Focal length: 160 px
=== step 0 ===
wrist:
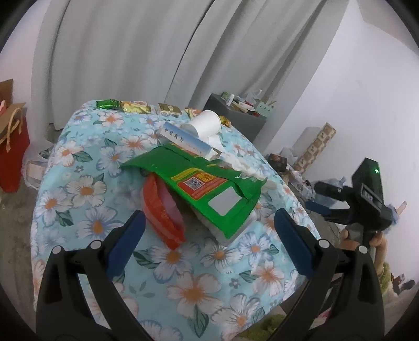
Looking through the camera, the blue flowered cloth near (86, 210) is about 162 mm away.
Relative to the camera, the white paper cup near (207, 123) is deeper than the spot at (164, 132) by 63 mm.
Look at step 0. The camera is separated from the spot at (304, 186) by 1546 mm.
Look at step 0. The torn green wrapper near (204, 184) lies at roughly 172 mm from the camera.
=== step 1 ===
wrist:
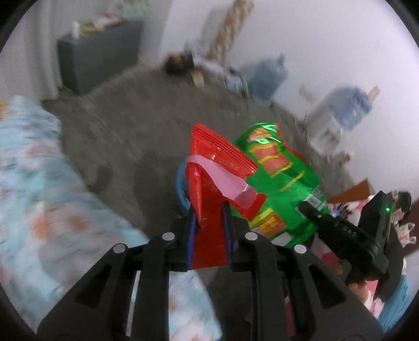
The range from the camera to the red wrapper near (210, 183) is 110 mm.
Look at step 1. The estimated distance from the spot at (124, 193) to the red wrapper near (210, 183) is 612 mm.
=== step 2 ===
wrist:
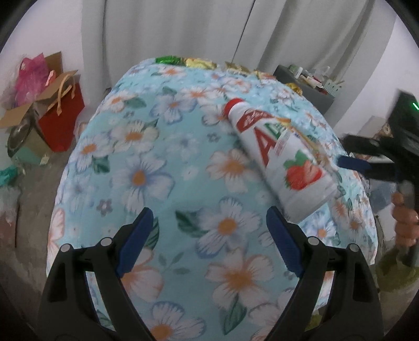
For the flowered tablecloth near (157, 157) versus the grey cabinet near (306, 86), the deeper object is the grey cabinet.
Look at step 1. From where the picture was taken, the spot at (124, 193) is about 598 mm away.
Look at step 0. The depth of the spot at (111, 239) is 72 mm.
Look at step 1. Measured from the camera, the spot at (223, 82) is 1208 mm away.
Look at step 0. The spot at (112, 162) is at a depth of 240 mm.
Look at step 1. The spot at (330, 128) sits 1101 mm from the camera.
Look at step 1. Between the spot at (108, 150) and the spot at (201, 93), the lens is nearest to the spot at (108, 150).
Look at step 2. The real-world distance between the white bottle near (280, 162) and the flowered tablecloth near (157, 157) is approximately 135 mm.
